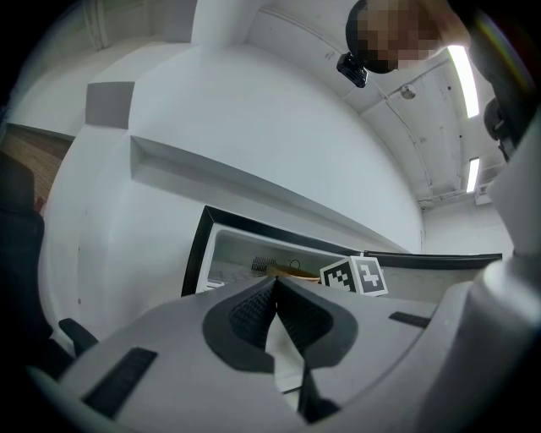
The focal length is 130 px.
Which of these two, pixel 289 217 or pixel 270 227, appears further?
pixel 289 217

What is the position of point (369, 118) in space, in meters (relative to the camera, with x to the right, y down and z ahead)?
(1.399, -1.388, 1.298)

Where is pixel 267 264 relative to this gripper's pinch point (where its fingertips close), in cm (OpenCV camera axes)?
(-2.4, 11.6, 31.5)

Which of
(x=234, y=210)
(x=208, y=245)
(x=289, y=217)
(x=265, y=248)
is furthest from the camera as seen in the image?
(x=289, y=217)

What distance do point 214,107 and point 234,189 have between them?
0.443 m

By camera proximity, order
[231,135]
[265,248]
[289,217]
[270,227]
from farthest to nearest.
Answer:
[289,217] > [231,135] > [265,248] > [270,227]

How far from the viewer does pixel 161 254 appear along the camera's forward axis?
1.508 feet

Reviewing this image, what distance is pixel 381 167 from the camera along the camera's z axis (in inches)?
49.08

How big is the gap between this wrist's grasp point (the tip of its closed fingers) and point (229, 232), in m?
0.123

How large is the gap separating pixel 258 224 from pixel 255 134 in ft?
1.801

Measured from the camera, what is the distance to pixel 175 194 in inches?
20.70

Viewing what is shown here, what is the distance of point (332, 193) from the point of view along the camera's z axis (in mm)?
732

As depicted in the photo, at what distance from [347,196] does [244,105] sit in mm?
850

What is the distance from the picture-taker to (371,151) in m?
1.182

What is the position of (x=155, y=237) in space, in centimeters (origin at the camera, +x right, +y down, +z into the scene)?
(-53.2, 10.0, 46.1)

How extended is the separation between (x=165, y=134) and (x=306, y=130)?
0.787 m

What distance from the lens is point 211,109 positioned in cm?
49.2

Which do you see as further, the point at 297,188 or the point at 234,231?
the point at 297,188

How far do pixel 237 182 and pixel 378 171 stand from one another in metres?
1.514

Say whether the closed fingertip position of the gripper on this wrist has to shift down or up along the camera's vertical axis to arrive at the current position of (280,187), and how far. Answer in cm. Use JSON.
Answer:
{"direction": "up", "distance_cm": 18.7}

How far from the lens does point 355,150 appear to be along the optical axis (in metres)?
0.984

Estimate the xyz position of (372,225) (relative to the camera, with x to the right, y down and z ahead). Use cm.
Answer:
(84.0, 8.4, 91.1)

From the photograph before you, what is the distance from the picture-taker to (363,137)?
1164mm

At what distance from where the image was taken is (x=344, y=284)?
159 mm

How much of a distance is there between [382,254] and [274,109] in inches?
35.10

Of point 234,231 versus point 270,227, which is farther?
point 270,227

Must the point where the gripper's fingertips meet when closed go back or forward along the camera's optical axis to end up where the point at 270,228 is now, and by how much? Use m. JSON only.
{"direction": "forward", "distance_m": 0.115}
